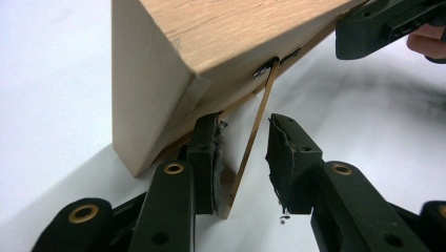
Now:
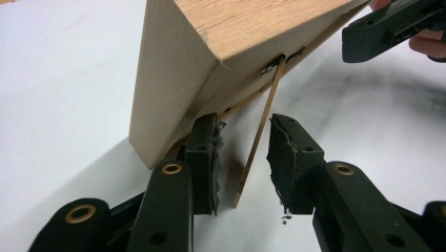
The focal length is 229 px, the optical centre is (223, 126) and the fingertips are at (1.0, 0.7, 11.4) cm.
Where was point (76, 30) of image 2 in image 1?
[59, 27]
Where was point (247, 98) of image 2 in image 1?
[240, 100]
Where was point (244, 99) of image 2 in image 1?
[236, 100]
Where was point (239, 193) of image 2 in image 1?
[229, 206]
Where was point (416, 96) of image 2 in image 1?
[411, 98]
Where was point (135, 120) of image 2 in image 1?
[115, 128]
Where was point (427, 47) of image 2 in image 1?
[425, 47]
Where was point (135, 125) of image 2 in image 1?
[116, 133]
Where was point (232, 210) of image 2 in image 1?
[224, 220]
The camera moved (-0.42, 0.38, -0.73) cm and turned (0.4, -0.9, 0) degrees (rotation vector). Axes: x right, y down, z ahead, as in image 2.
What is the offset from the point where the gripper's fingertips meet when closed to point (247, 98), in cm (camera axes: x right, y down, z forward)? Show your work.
In image 1: (240, 100)
Lens distortion: small
Corrected for the turn = (240, 100) rotated by (-0.4, 0.9, 0) degrees = (244, 102)
Parallax in y = 102 − 98 = 4 px, too small to triangulate
Estimated depth ≈ 18.8 cm
Right of the camera = (x − centre x) × depth / focal length = (247 − 223) × 18.8 / 229 = 2.0 cm
Down from the camera = (y − centre y) × depth / focal length = (98 − 126) × 18.8 / 229 = -2.3 cm
Offset = (right, down, depth) − fingertips = (2.0, -2.3, 18.8) − (1.0, 0.7, 11.4) = (1.0, -3.0, 7.4) cm
Would closing now pinch that exact spot? no
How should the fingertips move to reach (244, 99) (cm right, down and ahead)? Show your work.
In image 1: (236, 100)
Lens distortion: small
Corrected for the turn = (236, 100) rotated by (-0.4, 0.9, 0) degrees = (240, 102)
Parallax in x = 240 − 244 = -4 px, too small to triangulate
Estimated depth ≈ 18.4 cm
Right of the camera = (x − centre x) × depth / focal length = (244 − 223) × 18.4 / 229 = 1.7 cm
Down from the camera = (y − centre y) × depth / focal length = (99 − 126) × 18.4 / 229 = -2.2 cm
Offset = (right, down, depth) − fingertips = (1.7, -2.2, 18.4) − (1.0, 0.7, 11.4) = (0.7, -2.9, 7.0) cm
Would closing now pinch that exact spot? no
